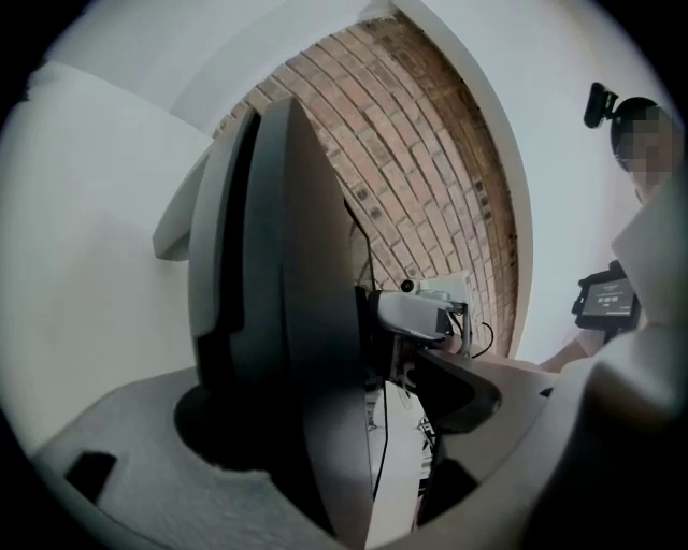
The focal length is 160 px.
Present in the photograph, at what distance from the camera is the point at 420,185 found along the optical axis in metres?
0.481

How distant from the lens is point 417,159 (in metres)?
0.440

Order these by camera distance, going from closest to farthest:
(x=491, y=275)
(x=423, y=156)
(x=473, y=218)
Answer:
1. (x=423, y=156)
2. (x=473, y=218)
3. (x=491, y=275)

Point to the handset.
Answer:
(281, 321)

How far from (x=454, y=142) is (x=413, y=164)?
18.6 centimetres

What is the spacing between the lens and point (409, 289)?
194 millimetres

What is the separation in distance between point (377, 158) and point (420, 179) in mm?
162

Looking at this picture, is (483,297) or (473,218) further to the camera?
(483,297)

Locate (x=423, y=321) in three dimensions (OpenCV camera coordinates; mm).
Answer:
(69, 43, 128)

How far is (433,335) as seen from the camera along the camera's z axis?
130mm

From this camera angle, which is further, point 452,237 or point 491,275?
point 491,275

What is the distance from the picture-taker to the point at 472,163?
0.432m

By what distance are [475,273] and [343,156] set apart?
2.529ft

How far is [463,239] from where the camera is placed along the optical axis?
576 mm

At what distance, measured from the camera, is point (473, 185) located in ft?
1.544

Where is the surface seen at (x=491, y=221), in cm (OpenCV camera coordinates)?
(63.9, -21.6, 53.6)

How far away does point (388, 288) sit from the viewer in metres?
0.679

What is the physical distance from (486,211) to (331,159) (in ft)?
2.090
